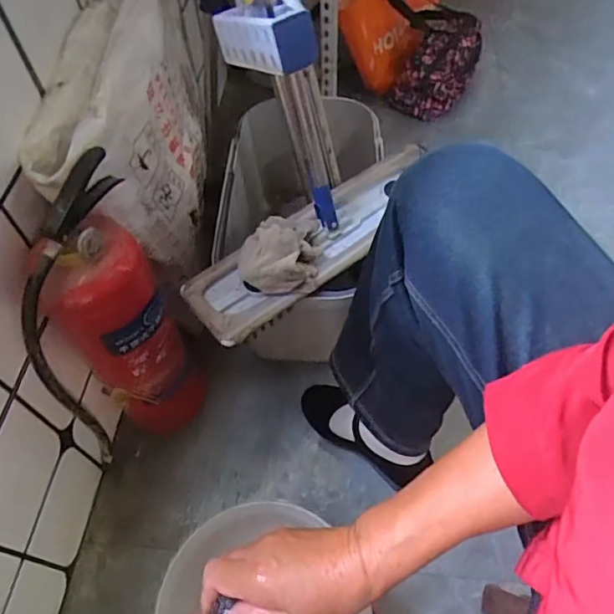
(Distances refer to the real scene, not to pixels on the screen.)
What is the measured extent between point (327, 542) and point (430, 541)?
3.22 inches

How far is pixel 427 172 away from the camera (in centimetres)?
46.6

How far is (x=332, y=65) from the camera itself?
39.77 inches

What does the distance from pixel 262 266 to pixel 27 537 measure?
1.424 feet

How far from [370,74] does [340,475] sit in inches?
36.74

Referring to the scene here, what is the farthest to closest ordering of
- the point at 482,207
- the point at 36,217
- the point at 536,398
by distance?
the point at 36,217 > the point at 482,207 > the point at 536,398

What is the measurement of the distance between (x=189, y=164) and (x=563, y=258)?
1.869ft

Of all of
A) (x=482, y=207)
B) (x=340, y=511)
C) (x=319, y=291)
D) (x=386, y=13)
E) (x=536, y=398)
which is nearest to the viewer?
(x=536, y=398)

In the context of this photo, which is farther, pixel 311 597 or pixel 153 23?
pixel 153 23

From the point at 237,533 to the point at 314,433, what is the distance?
0.279 m

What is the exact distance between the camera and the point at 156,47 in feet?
2.226

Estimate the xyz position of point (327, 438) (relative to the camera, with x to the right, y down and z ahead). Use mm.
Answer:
(34, 216, 877)

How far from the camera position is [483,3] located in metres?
1.606

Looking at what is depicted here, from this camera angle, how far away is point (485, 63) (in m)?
1.378

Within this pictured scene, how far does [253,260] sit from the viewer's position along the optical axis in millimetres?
684

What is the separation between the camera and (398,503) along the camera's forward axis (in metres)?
0.409

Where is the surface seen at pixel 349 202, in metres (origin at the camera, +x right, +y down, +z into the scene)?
(0.064, -0.158, 0.804)

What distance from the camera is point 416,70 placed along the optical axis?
120.9 cm

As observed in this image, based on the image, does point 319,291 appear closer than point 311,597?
No

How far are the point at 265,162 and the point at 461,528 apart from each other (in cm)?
84.3

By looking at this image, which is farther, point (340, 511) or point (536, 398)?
point (340, 511)

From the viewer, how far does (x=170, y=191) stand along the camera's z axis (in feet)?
2.498

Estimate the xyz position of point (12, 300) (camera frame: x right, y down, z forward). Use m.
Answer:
(-0.326, -0.007, 0.590)
